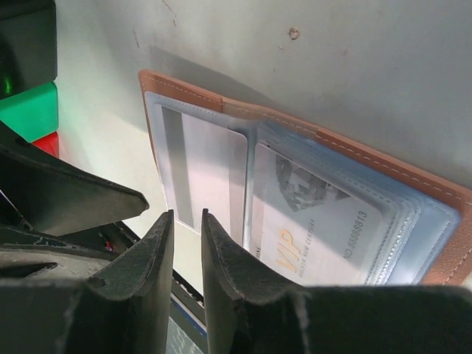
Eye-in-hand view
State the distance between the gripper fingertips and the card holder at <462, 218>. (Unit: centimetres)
9.8 centimeters.

